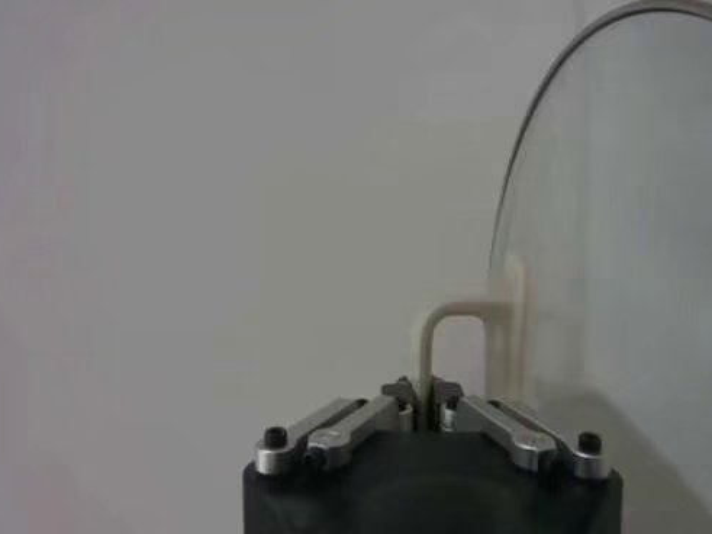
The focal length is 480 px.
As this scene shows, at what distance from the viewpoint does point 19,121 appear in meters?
0.654

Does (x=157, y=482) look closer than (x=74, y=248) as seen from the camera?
No

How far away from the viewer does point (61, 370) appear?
71.8 centimetres

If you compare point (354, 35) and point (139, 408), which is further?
point (139, 408)

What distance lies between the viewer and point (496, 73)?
0.546 metres

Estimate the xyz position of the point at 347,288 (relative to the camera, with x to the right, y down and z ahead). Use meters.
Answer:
(-0.010, 0.027, 0.626)

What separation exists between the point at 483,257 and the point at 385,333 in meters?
0.160

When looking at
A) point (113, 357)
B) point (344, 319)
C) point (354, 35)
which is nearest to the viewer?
point (354, 35)

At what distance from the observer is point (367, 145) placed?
58.6cm

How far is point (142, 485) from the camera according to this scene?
0.737 m

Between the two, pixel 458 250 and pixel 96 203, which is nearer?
pixel 458 250

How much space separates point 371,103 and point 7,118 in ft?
1.547

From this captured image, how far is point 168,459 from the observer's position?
0.720 metres

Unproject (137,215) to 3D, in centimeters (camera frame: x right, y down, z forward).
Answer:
(-28.3, -6.7, 65.1)

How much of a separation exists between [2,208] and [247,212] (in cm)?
33.9

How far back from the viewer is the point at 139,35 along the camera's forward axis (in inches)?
23.72

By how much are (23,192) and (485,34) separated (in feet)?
2.048

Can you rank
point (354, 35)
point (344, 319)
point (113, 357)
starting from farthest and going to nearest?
point (113, 357) → point (344, 319) → point (354, 35)

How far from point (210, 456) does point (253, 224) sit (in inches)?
13.67

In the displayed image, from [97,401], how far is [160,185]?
0.332 metres

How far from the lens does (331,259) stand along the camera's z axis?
0.622m

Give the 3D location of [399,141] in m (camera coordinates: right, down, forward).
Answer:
(0.054, -0.151, 0.579)

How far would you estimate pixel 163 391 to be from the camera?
2.289 ft
